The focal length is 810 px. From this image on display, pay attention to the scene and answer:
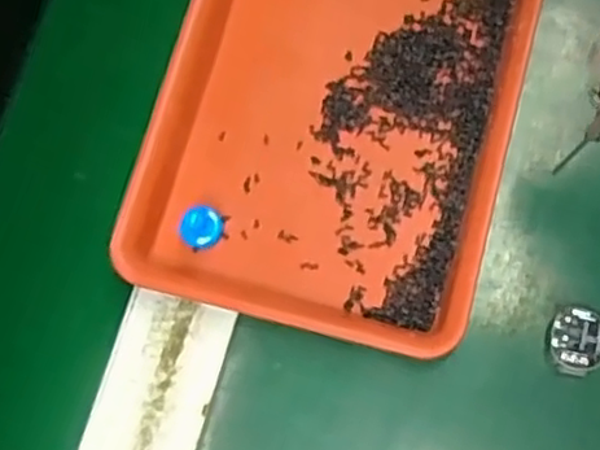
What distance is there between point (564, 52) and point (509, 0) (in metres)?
0.036

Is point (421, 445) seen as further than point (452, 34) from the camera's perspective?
No

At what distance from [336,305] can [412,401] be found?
0.054 meters

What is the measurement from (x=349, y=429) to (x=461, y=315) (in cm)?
6.9

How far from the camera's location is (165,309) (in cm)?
37.5

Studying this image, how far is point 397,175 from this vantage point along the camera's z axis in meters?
0.374

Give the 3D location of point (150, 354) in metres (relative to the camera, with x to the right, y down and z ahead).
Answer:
(-0.065, 0.057, 0.370)

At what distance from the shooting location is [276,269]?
371 mm

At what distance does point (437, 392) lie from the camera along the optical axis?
354mm

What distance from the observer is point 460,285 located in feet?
1.144

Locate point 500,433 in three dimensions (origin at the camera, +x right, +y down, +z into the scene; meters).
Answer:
(0.088, 0.091, 0.348)

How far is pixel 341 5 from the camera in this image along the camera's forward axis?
393 mm

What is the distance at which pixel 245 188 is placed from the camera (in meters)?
0.380

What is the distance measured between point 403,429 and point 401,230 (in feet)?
0.290

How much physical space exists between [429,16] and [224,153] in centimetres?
11.8

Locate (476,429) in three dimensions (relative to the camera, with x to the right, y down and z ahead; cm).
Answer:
(7.7, 8.9, 34.9)

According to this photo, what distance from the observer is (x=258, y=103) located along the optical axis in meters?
0.388

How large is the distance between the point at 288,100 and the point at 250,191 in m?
0.047

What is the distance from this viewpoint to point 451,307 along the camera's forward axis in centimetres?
34.6
